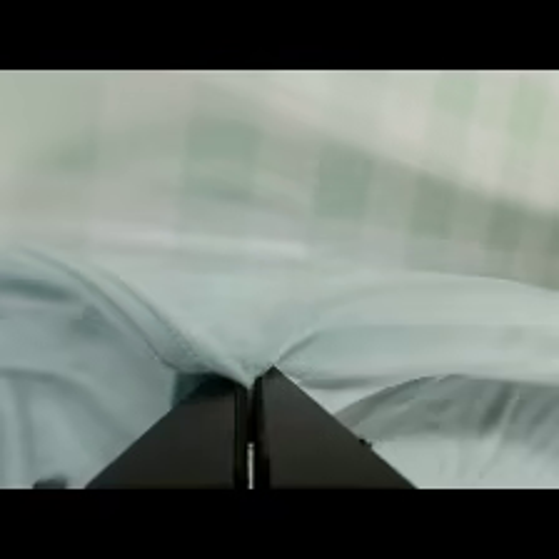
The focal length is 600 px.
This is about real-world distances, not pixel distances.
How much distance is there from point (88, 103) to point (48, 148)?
2.4 cm

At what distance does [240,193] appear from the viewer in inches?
11.35

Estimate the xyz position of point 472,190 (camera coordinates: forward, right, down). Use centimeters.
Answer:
(38.7, 13.7, -6.4)

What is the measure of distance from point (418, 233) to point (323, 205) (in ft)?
0.257

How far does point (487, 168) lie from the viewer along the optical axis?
391mm

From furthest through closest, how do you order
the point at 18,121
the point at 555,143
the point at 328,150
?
the point at 555,143, the point at 328,150, the point at 18,121

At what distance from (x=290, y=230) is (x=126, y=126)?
0.100 metres

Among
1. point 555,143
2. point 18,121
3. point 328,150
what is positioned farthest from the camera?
point 555,143

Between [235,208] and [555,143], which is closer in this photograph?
[235,208]

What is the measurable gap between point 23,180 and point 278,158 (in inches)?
4.80

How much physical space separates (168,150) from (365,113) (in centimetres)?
11.9

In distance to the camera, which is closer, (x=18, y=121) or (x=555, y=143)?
(x=18, y=121)

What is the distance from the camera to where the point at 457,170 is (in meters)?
0.375

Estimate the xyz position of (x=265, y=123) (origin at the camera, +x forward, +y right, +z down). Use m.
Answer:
(0.289, 0.003, -0.080)

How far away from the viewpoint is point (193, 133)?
0.880ft

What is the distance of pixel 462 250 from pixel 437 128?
83 millimetres

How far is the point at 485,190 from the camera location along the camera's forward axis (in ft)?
1.292

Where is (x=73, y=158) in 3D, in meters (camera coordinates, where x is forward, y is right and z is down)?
(0.239, -0.075, -0.052)

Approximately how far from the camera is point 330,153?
315 millimetres

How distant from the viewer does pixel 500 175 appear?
40.1 centimetres

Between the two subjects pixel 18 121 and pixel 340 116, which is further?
pixel 340 116

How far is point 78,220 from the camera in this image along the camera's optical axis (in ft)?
0.804

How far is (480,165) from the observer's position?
38.7 cm
